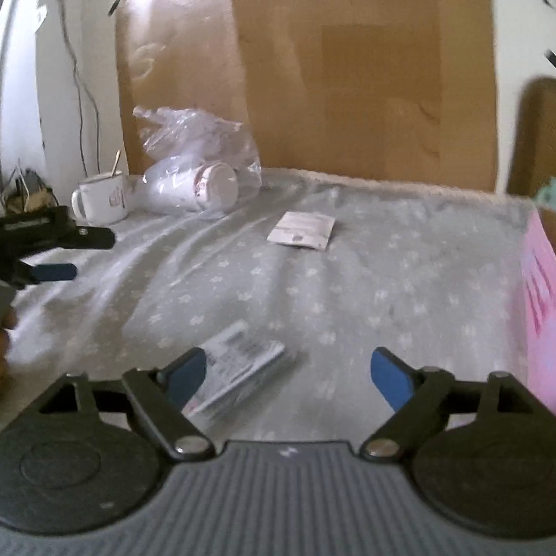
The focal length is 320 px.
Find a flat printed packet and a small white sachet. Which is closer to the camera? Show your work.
Flat printed packet: at (242, 367), depth ≈ 20.6 cm
Small white sachet: at (302, 229), depth ≈ 39.4 cm
Comparison: 20.6 < 39.4
Closer to the camera: flat printed packet
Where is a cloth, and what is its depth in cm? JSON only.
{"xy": [380, 267], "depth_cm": 31.8}
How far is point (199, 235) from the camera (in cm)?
40.1
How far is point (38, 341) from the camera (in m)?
0.23
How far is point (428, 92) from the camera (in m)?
0.38
